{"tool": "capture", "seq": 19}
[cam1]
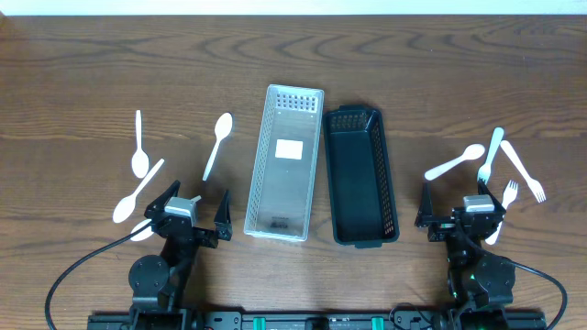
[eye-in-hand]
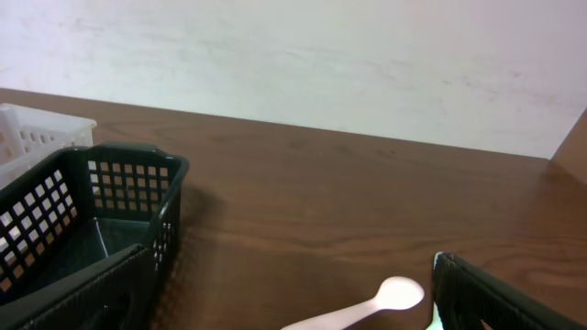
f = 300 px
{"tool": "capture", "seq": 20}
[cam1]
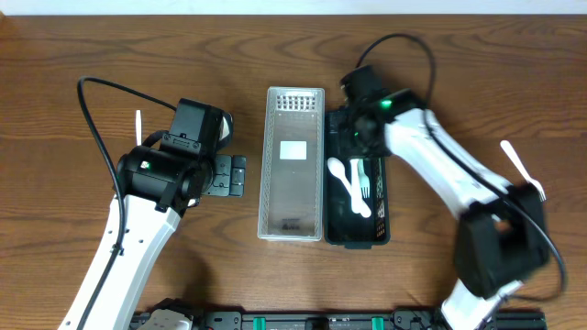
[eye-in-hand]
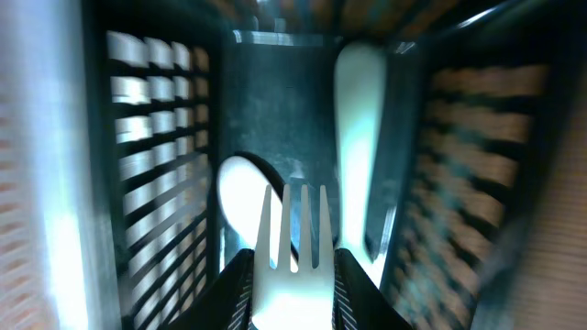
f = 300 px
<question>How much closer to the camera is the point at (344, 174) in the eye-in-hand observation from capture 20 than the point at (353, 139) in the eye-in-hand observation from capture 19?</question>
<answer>17.4 inches</answer>
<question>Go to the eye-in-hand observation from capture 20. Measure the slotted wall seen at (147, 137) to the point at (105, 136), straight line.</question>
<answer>0.8 inches</answer>
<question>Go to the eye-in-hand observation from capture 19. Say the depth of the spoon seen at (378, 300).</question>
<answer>11.3 inches</answer>
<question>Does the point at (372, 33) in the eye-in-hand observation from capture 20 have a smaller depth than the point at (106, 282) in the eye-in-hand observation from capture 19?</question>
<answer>nope</answer>
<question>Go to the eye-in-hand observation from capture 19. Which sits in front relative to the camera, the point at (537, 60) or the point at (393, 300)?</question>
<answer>the point at (393, 300)</answer>
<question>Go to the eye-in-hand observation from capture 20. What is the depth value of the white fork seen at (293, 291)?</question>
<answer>3.4 inches</answer>
